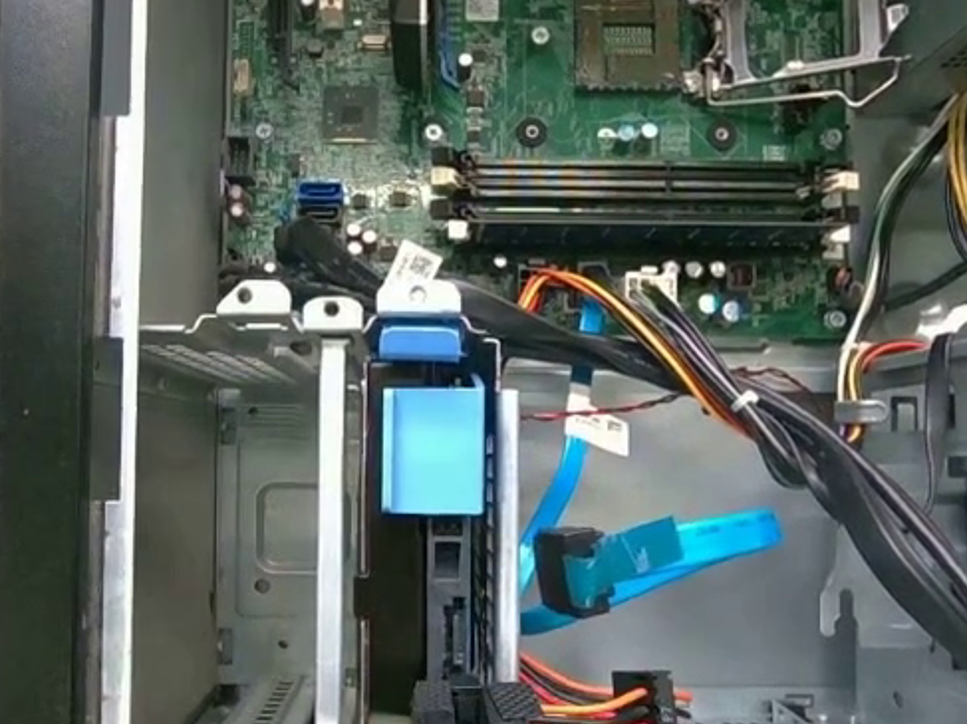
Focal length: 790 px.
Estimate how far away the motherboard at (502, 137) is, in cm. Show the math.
Real size ≈ 24.1 cm
Opposite edges: (229, 137), (848, 137)
Apparent size = 848 - 229 = 619 px
Distance = focal length × real size / apparent size = 790 × 24.1 / 619 = 30.8 cm
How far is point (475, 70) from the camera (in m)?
0.310
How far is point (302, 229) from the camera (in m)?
0.257
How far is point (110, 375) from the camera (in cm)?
15.3
